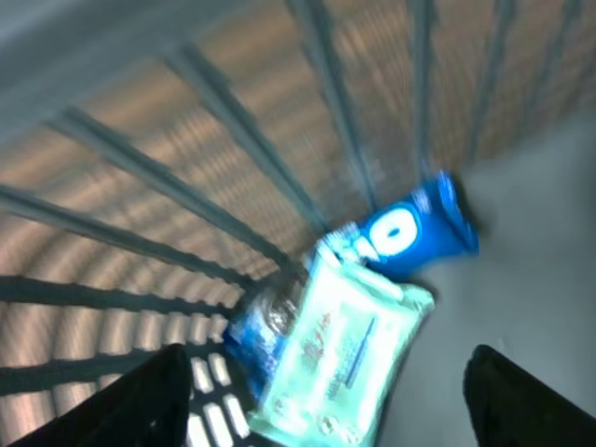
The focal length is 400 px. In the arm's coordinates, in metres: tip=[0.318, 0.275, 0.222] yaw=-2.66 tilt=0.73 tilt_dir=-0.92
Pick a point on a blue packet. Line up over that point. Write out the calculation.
Blue packet: pixel (420, 231)
Where the gripper would land: (364, 344)
Offset right in the picture: about 0.038 m
Offset up in the picture: about 0.070 m
Picture right, in the arm's axes = (cos(yaw), sin(yaw)) = (cos(-2.66), sin(-2.66)) = (-0.886, -0.463)
Picture up, in the arm's axes = (-sin(yaw), cos(yaw)) = (0.463, -0.886)
Move = offset right * picture right + offset up * picture up = 0.038 * (-0.886, -0.463) + 0.070 * (0.463, -0.886) = (-0.001, -0.080) m
Goal = tip + move = (0.318, 0.275) + (-0.001, -0.080) = (0.317, 0.195) m
Length of the move = sqrt((-0.001)^2 + (-0.080)^2) = 0.080 m
Lined up before moving (within 0.02 m)? 0.080 >= 0.02, so no
